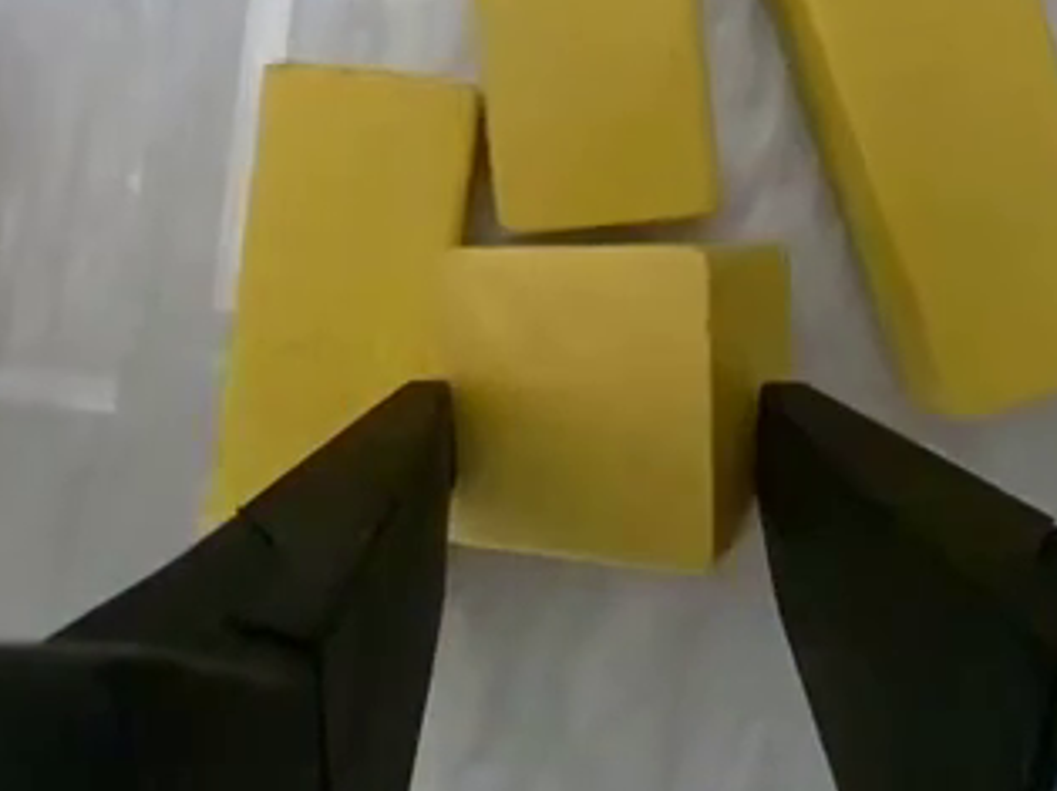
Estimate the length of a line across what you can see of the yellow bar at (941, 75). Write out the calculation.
Actual span ≈ 2.5 cm
Endpoints: (814, 121), (1049, 38)
Span in the image = sqrt((1049 - 814)^2 + (121 - 38)^2) = 249 px
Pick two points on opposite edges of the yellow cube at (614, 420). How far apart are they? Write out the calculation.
Actual span ≈ 2.9 cm
Endpoints: (614, 247), (614, 563)
Span in the image = 563 - 247 = 316 px
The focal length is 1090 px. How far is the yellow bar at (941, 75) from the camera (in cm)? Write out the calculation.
Distance = focal length * actual span / span in the image = 1090 * 2.5 / 249 = 10.9 cm
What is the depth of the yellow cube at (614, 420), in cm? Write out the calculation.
Distance = focal length * actual span / span in the image = 1090 * 2.9 / 316 = 10.0 cm
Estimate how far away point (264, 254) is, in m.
0.115
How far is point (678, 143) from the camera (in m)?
0.115
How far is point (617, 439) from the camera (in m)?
0.101
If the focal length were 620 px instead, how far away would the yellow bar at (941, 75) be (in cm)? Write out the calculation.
Distance = focal length * actual span / span in the image = 620 * 2.5 / 249 = 6.2 cm
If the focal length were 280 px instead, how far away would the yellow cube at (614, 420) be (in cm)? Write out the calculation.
Distance = focal length * actual span / span in the image = 280 * 2.9 / 316 = 2.6 cm
